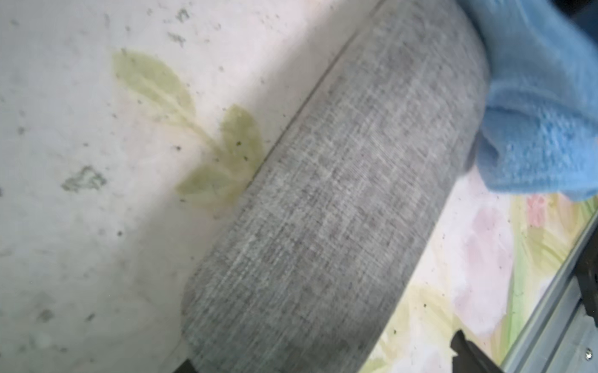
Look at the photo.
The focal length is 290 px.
Camera-wise, the cloth seen at x=553, y=104 or the case seen at x=331, y=214, which is closer?
the case
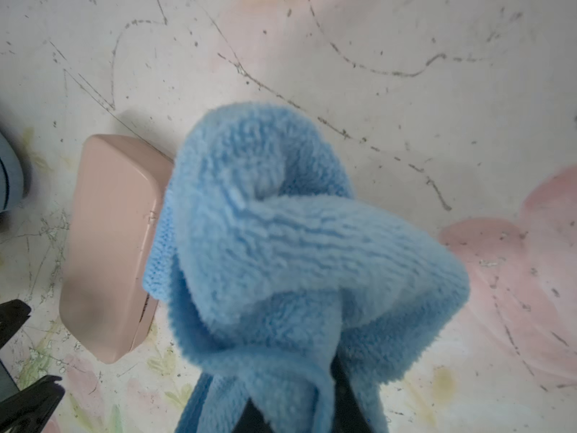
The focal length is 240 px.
Camera-wise, the point at x=297, y=45 or the point at x=105, y=287, which is closer?
the point at x=297, y=45
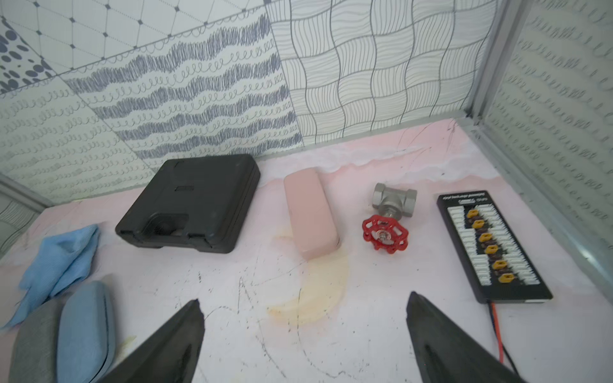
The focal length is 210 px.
Camera-wise, the red-handled valve seen at x=385, y=233 or the pink eyeglass case seen at x=310, y=216, which is closer?
the red-handled valve
